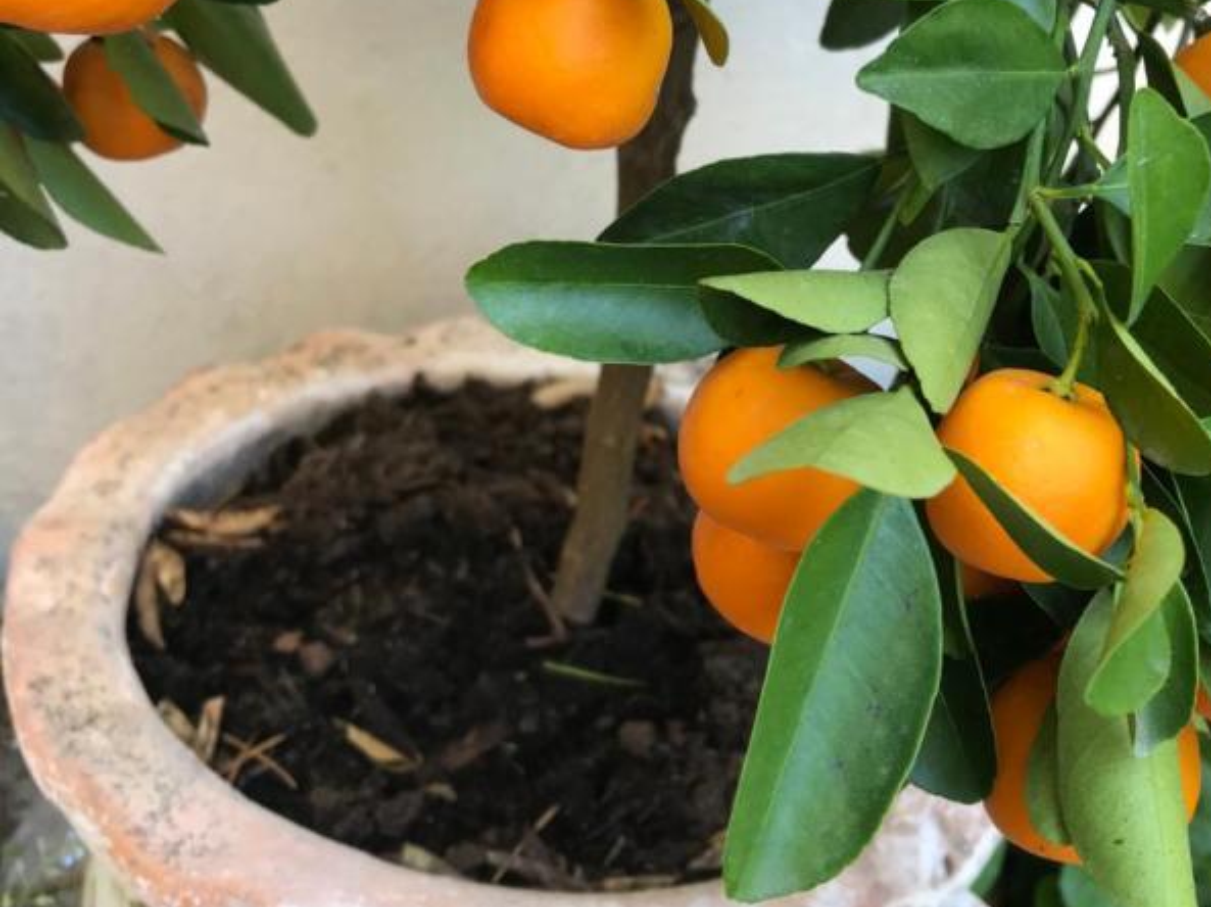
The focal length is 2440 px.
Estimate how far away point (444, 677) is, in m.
0.674
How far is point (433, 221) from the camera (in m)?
0.901
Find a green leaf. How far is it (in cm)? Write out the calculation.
Position in the image: (838, 699)
Endpoints: (777, 895), (899, 499)
Apparent span = √((899 - 777)² + (895 - 499)²) = 414 px
Real span ≈ 6.6 cm
Distance = focal length × real span / apparent span = 2440 × 6.6 / 414 = 38.9 cm
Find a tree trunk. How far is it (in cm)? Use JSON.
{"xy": [640, 170], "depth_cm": 61.8}
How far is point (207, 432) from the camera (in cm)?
71.1
